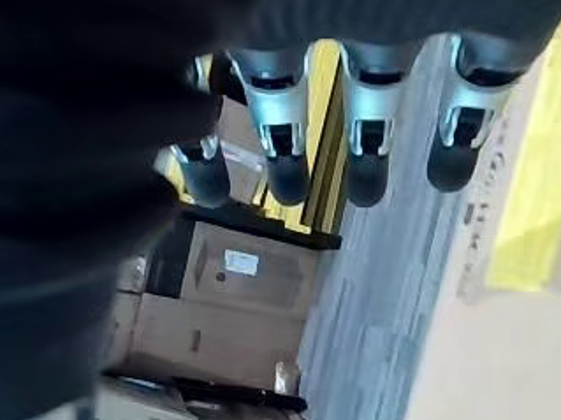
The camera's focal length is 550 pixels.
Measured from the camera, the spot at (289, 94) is 0.168 meters away.
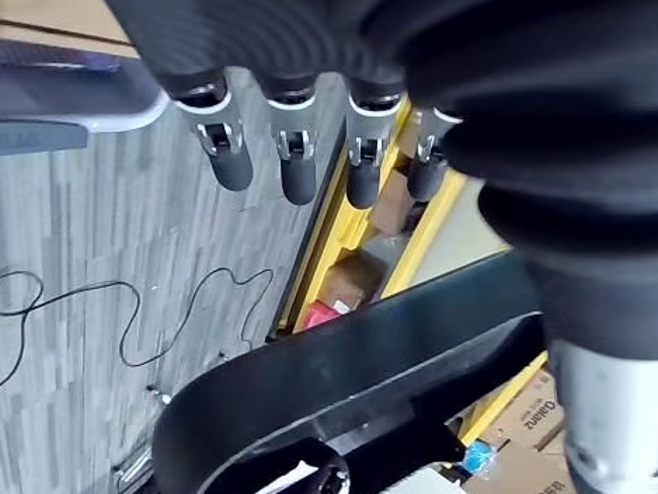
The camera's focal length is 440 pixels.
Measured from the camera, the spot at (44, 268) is 1.100 meters away.
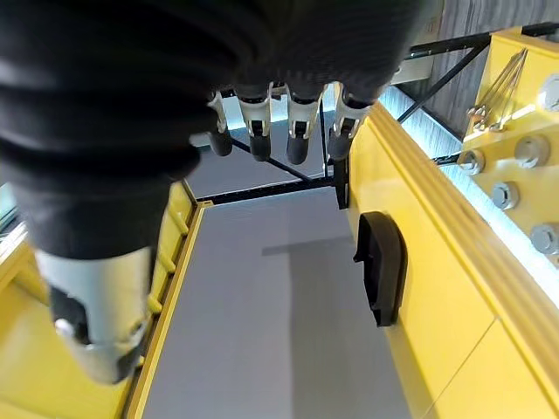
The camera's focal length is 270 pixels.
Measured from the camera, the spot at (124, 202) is 0.066 meters away.
